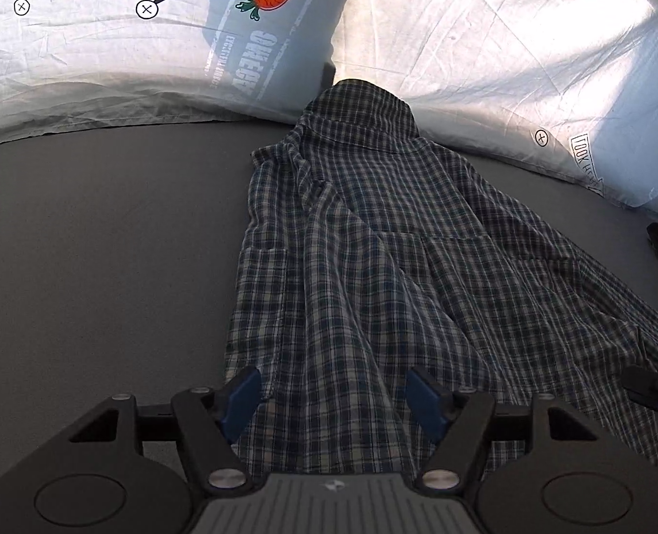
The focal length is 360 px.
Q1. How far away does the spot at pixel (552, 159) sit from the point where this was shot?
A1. 50.1 cm

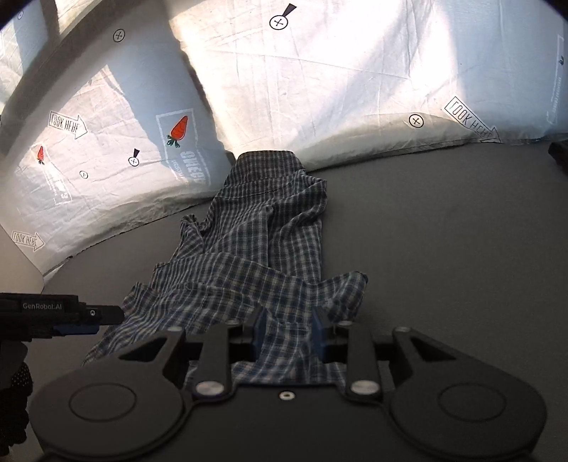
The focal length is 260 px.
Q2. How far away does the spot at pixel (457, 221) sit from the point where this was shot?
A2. 27.4 cm

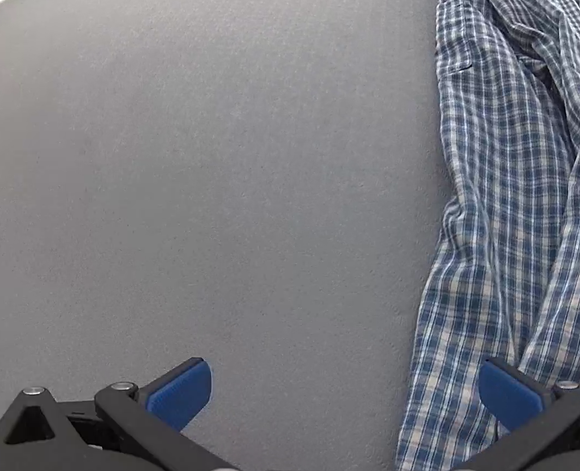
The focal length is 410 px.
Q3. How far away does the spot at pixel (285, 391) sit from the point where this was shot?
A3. 18.1 cm

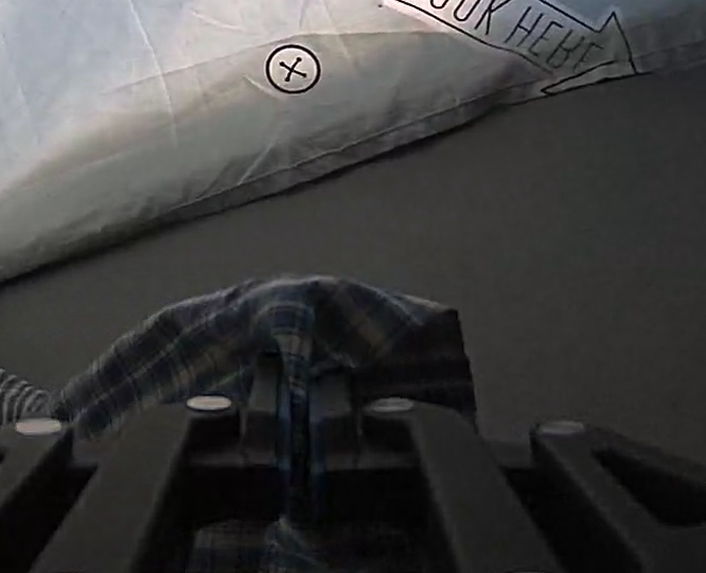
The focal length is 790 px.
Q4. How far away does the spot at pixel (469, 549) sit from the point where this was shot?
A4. 6.7 cm

